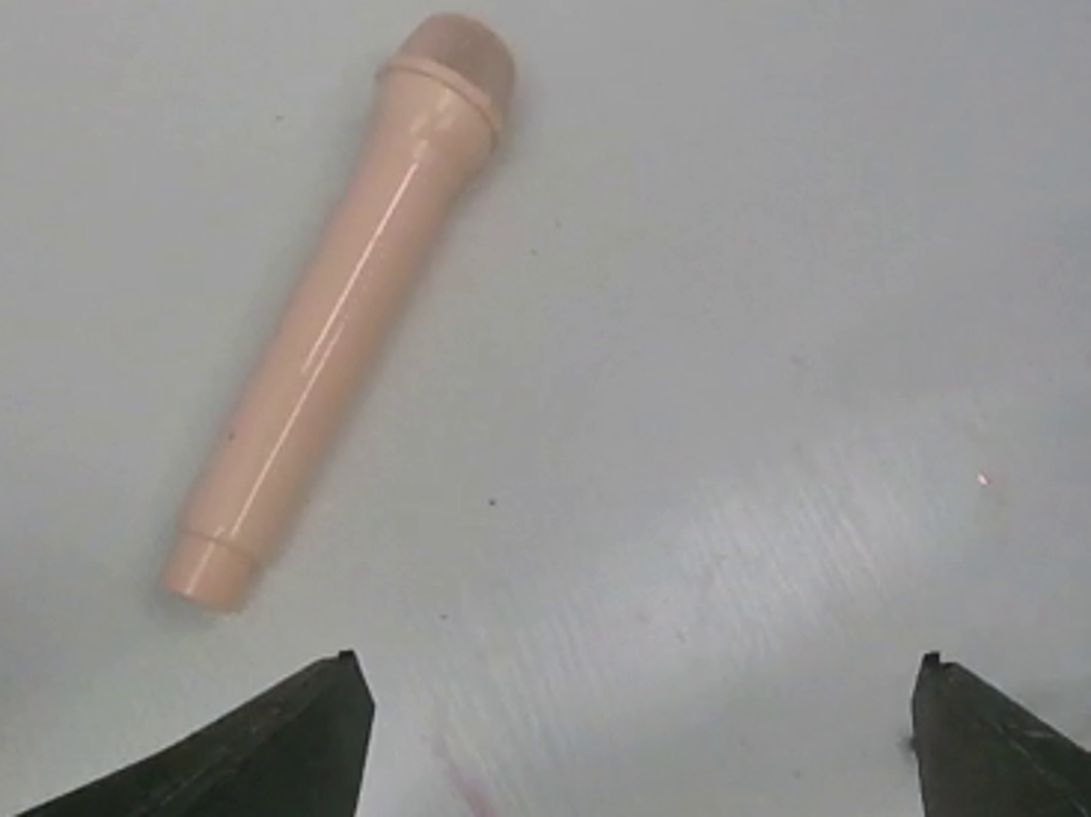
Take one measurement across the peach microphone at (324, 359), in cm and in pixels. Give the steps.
Actual size ~ 23.0 cm
Endpoints: (213, 606), (477, 22)
Size in pixels = sqrt((477 - 213)**2 + (606 - 22)**2) = 641 px
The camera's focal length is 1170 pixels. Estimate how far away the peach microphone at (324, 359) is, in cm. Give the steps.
Depth = focal length * actual size / size in pixels = 1170 * 23.0 / 641 = 42.0 cm
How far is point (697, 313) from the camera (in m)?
0.47
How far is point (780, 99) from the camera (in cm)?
49.4
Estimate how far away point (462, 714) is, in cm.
41.4
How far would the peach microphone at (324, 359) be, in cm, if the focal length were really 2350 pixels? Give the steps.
Depth = focal length * actual size / size in pixels = 2350 * 23.0 / 641 = 84.3 cm
